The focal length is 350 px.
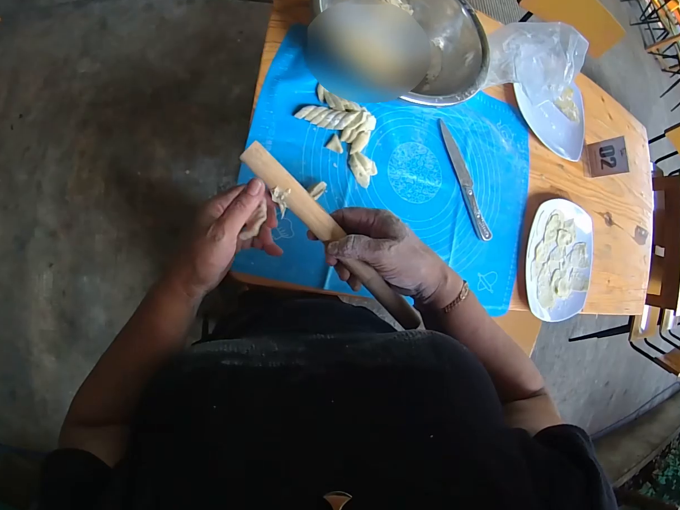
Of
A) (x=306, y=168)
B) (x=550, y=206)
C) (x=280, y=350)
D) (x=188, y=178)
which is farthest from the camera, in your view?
(x=188, y=178)

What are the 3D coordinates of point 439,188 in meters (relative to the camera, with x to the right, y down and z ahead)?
(0.162, -0.104, 0.529)

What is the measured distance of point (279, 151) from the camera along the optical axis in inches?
18.22

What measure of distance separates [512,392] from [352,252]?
0.23 metres

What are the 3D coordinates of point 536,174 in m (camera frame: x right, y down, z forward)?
(0.396, -0.152, 0.589)

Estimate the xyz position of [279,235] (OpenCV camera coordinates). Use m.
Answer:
(-0.083, -0.027, 0.468)

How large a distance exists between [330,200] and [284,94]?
17.0 cm

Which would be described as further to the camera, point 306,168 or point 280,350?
point 306,168

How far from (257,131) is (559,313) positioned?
26.52 inches

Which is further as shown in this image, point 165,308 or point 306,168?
point 306,168

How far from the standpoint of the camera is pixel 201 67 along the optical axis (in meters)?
1.10

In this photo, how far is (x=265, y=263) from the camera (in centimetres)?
46.5

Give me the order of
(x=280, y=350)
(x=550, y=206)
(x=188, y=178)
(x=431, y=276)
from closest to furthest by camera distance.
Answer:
(x=280, y=350)
(x=431, y=276)
(x=550, y=206)
(x=188, y=178)

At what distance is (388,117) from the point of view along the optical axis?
498 millimetres

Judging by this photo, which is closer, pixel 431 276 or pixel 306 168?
pixel 431 276

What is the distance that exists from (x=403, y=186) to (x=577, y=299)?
500 millimetres

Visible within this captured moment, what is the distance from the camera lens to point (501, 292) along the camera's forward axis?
1.891 ft

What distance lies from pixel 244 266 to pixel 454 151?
1.231 feet

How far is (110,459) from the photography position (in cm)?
16.8

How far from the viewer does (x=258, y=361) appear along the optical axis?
235 millimetres

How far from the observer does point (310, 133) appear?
46.8cm

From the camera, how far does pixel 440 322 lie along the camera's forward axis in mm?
344

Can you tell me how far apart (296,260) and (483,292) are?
1.082ft
